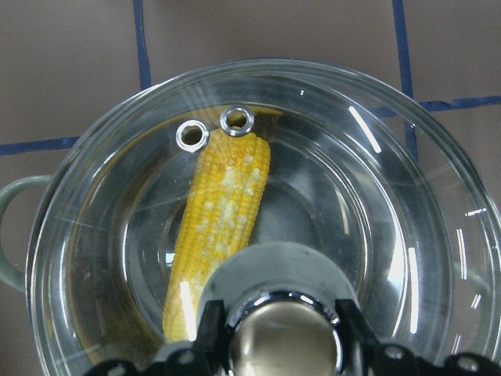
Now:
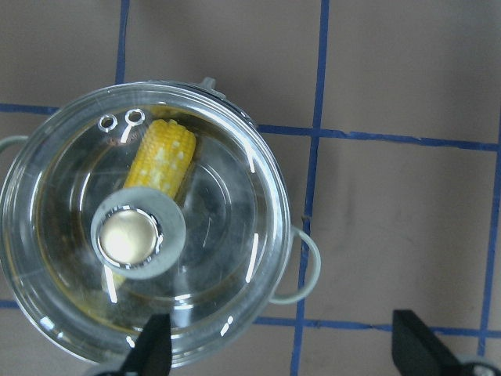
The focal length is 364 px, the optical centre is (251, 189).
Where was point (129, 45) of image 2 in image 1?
[151, 42]
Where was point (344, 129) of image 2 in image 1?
[444, 99]
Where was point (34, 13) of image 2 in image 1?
[25, 24]
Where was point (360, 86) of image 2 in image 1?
[456, 41]
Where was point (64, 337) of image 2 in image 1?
out of view
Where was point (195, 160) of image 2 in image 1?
[268, 175]
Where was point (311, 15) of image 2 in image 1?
out of view
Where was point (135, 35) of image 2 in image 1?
[155, 28]
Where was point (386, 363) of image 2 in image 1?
out of view
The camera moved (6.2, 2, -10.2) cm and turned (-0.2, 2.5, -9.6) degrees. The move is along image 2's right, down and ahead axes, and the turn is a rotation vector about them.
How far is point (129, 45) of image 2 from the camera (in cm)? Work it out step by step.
Same point in image 1: (151, 42)
Lens distortion: small
With the camera's turn undone = (151, 42) rotated by (0.2, -2.5, 9.6) degrees = (160, 23)
Shift in x = 160 − 129 = 31 px
Pixels from centre = 160 − 251 = -91 px
Depth = (focal length × move right − pixels from centre × move ahead) ÷ shift = (364 × 6.2 − (-91) × (-10.2)) ÷ 31 = (2256.8 − 928.2) ÷ 31 = 1328.6 ÷ 31 = 42.9 cm
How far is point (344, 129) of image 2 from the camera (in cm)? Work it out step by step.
Same point in image 1: (444, 99)
Lens distortion: small
With the camera's turn undone = (444, 99) rotated by (0.2, -2.5, 9.6) degrees = (436, 131)
Shift in x = 436 − 344 = 92 px
Pixels from centre = 436 − 251 = 185 px
Depth = (focal length × move right − pixels from centre × move ahead) ÷ shift = (364 × 6.2 − 185 × (-10.2)) ÷ 92 = (2256.8 − (-1887)) ÷ 92 = 4143.8 ÷ 92 = 45.0 cm
